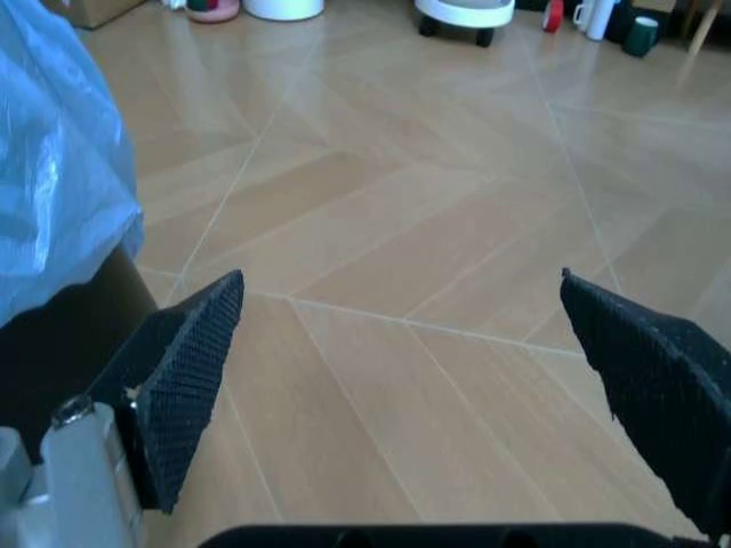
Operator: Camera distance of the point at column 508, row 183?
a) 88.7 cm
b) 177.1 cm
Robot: a) 88.7 cm
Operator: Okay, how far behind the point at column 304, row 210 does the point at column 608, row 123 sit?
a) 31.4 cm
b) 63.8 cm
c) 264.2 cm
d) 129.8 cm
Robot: a) 31.4 cm
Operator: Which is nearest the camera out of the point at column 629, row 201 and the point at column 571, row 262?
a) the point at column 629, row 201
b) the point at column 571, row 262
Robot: b) the point at column 571, row 262
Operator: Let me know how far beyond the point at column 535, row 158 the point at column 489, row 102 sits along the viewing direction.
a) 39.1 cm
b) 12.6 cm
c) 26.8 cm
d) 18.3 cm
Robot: d) 18.3 cm
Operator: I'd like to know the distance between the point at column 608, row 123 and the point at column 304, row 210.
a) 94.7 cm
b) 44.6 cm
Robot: a) 94.7 cm
